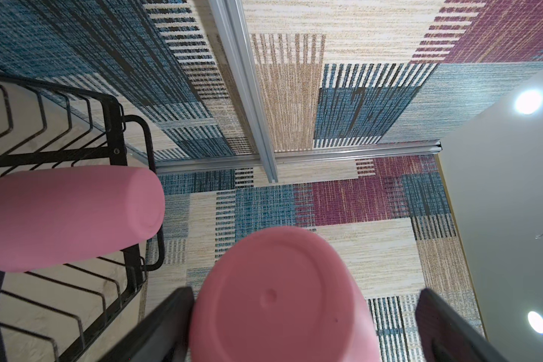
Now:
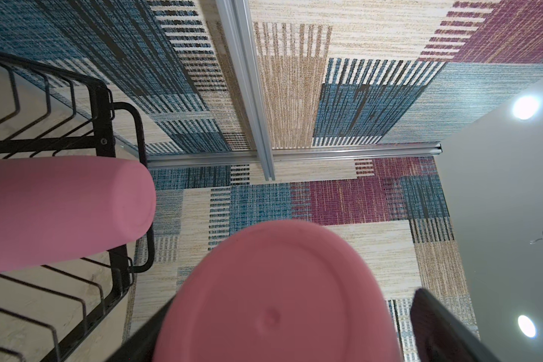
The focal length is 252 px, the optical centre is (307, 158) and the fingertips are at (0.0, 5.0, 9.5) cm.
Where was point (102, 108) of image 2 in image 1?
[114, 121]
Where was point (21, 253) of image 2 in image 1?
[50, 253]
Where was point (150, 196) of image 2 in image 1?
[160, 200]
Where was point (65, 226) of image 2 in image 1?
[87, 227]
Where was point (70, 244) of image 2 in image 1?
[91, 244]
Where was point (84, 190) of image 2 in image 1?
[101, 196]
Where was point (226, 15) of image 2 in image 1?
[224, 31]
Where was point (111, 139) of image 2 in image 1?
[123, 149]
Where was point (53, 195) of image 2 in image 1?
[75, 201]
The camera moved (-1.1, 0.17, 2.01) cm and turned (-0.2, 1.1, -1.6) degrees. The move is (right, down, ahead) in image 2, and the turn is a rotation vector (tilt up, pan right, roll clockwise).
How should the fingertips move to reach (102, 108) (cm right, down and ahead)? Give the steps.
In image 1: (114, 121)
Lens distortion: small
With the camera's turn undone = (114, 121) rotated by (0.2, -1.1, 1.6) degrees = (107, 114)
Disparity in y = 114 − 108 = 6 px, too small to triangulate
Depth ≈ 24.7 cm
Right of the camera ≈ -20.1 cm
Down from the camera ≈ -4.6 cm
From the fingertips = (right, down, depth) − fingertips = (-20.1, -4.6, 24.7) − (0.0, 5.0, 9.5) = (-20.1, -9.6, 15.2) cm
Between the fingers? no
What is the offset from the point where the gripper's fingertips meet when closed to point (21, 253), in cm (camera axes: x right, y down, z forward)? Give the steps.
In image 1: (50, 253)
Lens distortion: small
With the camera's turn undone = (50, 253) rotated by (0.2, -1.1, 1.6) degrees = (38, 246)
Disparity in x = 38 − 21 = 17 px
Pixels from centre = 38 − 307 = -269 px
Depth = (focal length × move right − pixels from centre × move ahead) / disparity = (252 × (-1.1) − (-269) × 2.01) / 17 = (-277.2 − (-540.69)) / 17 = 263.49 / 17 = 15.5 cm
Right of the camera ≈ -17.6 cm
Down from the camera ≈ 5.5 cm
From the fingertips = (right, down, depth) − fingertips = (-17.6, 5.5, 15.5) − (0.0, 5.0, 9.5) = (-17.6, 0.5, 6.0) cm
Between the fingers? no
